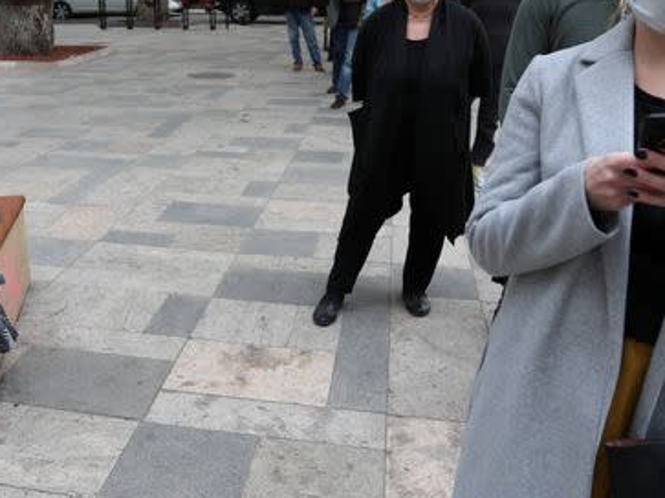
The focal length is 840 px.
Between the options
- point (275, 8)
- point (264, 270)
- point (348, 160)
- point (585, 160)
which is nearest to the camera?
point (585, 160)

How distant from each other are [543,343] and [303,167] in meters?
5.83

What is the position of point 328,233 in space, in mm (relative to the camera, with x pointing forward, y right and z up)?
(5570, -37, 104)

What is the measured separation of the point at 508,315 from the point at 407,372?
217 cm

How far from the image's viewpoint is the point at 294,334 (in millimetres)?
4108

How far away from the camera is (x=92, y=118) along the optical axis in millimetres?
9280

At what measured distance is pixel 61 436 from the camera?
3147mm

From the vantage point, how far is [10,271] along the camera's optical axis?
4047 mm

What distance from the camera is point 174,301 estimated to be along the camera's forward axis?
4.41 metres

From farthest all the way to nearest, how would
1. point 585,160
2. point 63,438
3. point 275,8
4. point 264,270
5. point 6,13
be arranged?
1. point 275,8
2. point 6,13
3. point 264,270
4. point 63,438
5. point 585,160

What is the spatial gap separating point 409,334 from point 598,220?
2819mm

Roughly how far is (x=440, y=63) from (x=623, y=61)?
2413 mm

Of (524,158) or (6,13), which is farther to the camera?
(6,13)

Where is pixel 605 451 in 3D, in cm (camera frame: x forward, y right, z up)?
(151, 47, -35)

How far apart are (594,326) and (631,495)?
277 mm

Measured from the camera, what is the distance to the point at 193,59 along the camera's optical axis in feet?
49.0

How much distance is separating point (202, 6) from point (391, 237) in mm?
25747

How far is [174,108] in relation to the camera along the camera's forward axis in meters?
9.91

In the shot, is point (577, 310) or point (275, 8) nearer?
point (577, 310)

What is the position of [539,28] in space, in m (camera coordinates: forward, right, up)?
(3.35, 0.79, 0.86)

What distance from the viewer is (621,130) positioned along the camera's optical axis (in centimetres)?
146

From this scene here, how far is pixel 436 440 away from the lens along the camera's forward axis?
3.25m
